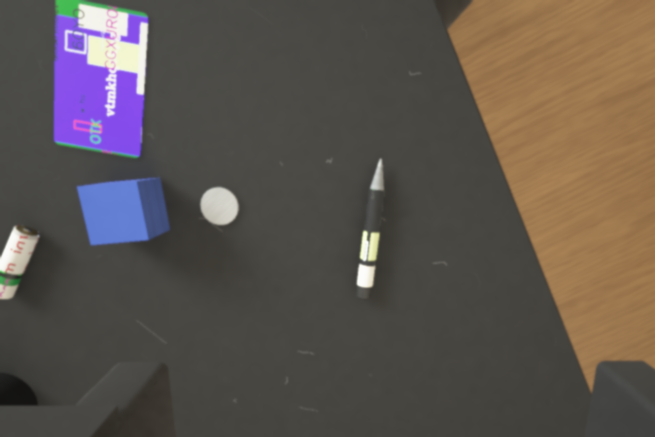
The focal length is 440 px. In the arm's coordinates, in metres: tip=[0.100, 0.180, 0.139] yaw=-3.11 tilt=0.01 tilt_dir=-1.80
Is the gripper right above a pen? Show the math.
Pen: pixel (370, 235)
Where the gripper would land: (355, 238)
Error right in the picture ≈ 0.010 m
Error up in the picture ≈ 0.005 m
Picture right, in the arm's axes = (cos(yaw), sin(yaw)) = (cos(-3.11), sin(-3.11)) = (-1.000, -0.032)
Picture up, in the arm's axes = (-sin(yaw), cos(yaw)) = (0.032, -1.000)
Move = error right × picture right + error up × picture up = 0.010 × (-1.000, -0.032) + 0.005 × (0.032, -1.000) = (-0.010, -0.005) m
New position = tip + move = (0.100, 0.180) + (-0.010, -0.005) = (0.090, 0.175) m
Distance to move = √((-0.010)² + (-0.005)²) = 0.011 m
Lined up (within 0.02 m)? 0.011 < 0.02, so yes
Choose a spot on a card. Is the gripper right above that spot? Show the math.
Card: pixel (99, 77)
Where the gripper would land: (355, 238)
Error right in the picture ≈ -0.159 m
Error up in the picture ≈ 0.102 m
Picture right, in the arm's axes = (cos(yaw), sin(yaw)) = (cos(-3.11), sin(-3.11)) = (-1.000, -0.032)
Picture up, in the arm's axes = (-sin(yaw), cos(yaw)) = (0.032, -1.000)
Move = error right × picture right + error up × picture up = -0.159 × (-1.000, -0.032) + 0.102 × (0.032, -1.000) = (0.162, -0.097) m
New position = tip + move = (0.100, 0.180) + (0.162, -0.097) = (0.262, 0.083) m
Distance to move = √(0.162² + (-0.097)²) = 0.189 m
Lined up (within 0.02 m)? 0.189 ≥ 0.02, so no
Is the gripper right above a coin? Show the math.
Coin: pixel (220, 205)
Where the gripper would land: (355, 238)
Error right in the picture ≈ -0.089 m
Error up in the picture ≈ 0.023 m
Picture right, in the arm's axes = (cos(yaw), sin(yaw)) = (cos(-3.11), sin(-3.11)) = (-1.000, -0.032)
Picture up, in the arm's axes = (-sin(yaw), cos(yaw)) = (0.032, -1.000)
Move = error right × picture right + error up × picture up = -0.089 × (-1.000, -0.032) + 0.023 × (0.032, -1.000) = (0.090, -0.020) m
New position = tip + move = (0.100, 0.180) + (0.090, -0.020) = (0.190, 0.160) m
Distance to move = √(0.090² + (-0.020)²) = 0.092 m
Lined up (within 0.02 m)? 0.092 ≥ 0.02, so no
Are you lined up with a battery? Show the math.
Battery: pixel (16, 259)
Where the gripper would land: (355, 238)
Error right in the picture ≈ -0.221 m
Error up in the picture ≈ -0.010 m
Picture right, in the arm's axes = (cos(yaw), sin(yaw)) = (cos(-3.11), sin(-3.11)) = (-1.000, -0.032)
Picture up, in the arm's axes = (-sin(yaw), cos(yaw)) = (0.032, -1.000)
Move = error right × picture right + error up × picture up = -0.221 × (-1.000, -0.032) + (-0.010) × (0.032, -1.000) = (0.221, 0.017) m
New position = tip + move = (0.100, 0.180) + (0.221, 0.017) = (0.321, 0.197) m
Distance to move = √(0.221² + 0.017²) = 0.222 m
Lined up (within 0.02 m)? 0.222 ≥ 0.02, so no
